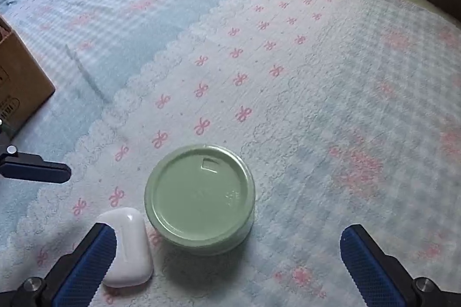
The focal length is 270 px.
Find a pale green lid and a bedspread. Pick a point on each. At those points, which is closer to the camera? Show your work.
Pale green lid: pixel (200, 192), depth: about 16.0 cm
Bedspread: pixel (360, 107), depth: about 22.3 cm
Compare the depths: 16.0 < 22.3
Closer to the camera: pale green lid
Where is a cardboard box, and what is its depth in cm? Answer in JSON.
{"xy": [8, 86], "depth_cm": 21.3}
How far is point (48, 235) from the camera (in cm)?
18.9
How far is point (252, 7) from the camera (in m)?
0.312
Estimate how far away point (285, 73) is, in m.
0.249
